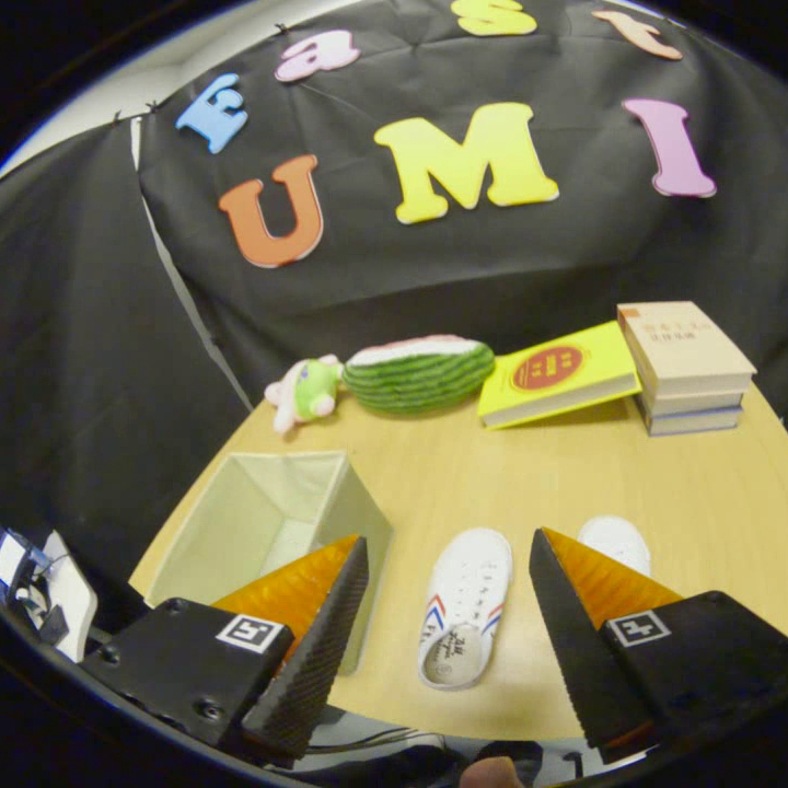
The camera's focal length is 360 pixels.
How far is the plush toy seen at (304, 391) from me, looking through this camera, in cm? 71.2 cm
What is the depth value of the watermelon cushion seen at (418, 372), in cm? 62.2 cm
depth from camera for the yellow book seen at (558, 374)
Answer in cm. 57.2 cm
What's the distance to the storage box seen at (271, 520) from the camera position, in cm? 48.1 cm
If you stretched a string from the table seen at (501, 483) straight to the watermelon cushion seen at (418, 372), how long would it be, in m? 0.259 m
